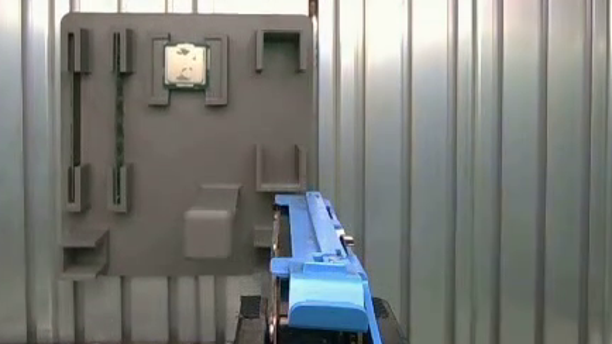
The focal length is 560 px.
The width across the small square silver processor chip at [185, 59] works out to three centimetres.
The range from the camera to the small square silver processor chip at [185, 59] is forty-five centimetres.
